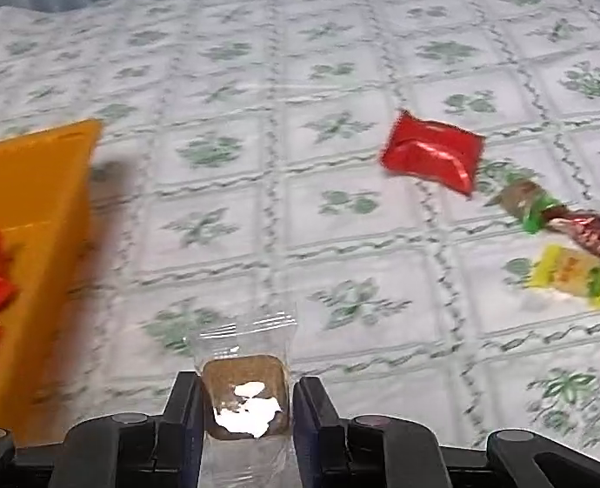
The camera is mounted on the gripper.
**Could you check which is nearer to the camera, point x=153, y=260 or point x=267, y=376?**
point x=267, y=376

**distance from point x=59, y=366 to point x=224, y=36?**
~16.5 in

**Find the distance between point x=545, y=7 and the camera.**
~22.2 in

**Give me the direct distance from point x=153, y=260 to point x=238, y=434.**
~12.0 in

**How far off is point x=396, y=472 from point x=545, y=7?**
~23.2 in

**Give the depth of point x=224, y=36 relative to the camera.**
~26.0 in

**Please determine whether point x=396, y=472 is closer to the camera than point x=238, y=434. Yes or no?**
yes

